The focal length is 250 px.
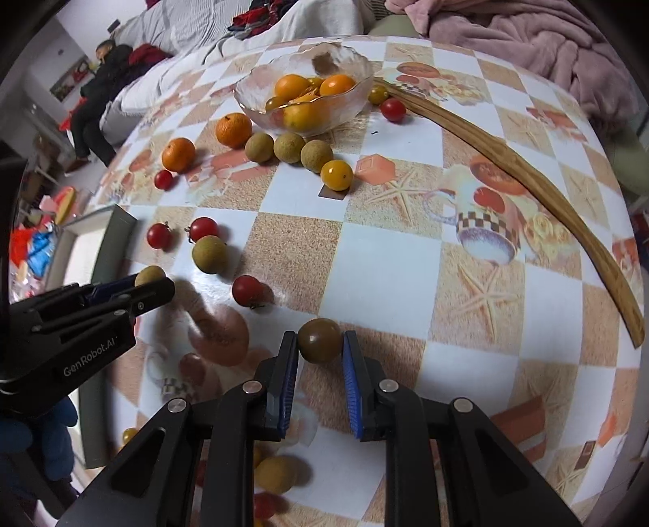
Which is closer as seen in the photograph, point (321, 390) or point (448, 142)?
point (321, 390)

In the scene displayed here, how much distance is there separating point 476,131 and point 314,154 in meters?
0.140

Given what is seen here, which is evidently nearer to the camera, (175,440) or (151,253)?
(175,440)

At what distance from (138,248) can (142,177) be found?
0.118m

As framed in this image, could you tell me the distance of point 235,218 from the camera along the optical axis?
0.182 meters

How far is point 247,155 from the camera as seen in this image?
18.5 centimetres

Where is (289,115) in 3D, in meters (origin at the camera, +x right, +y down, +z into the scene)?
(-0.022, -0.119, 0.155)

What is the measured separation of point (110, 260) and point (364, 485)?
29.3 cm

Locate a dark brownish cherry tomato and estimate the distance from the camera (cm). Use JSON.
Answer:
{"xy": [320, 339], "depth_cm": 11.0}

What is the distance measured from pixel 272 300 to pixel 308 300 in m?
0.024

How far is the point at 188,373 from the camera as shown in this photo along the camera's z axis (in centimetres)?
15.2

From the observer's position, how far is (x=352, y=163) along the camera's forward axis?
17.5cm

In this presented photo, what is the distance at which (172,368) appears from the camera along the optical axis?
156mm

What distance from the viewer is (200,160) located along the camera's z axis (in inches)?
8.66

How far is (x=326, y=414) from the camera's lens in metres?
0.127

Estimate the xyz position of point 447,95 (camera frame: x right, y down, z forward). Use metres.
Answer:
(0.134, -0.188, 0.182)

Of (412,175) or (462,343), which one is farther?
(412,175)

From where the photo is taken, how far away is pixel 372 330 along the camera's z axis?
0.137 metres

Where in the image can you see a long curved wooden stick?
(527, 178)
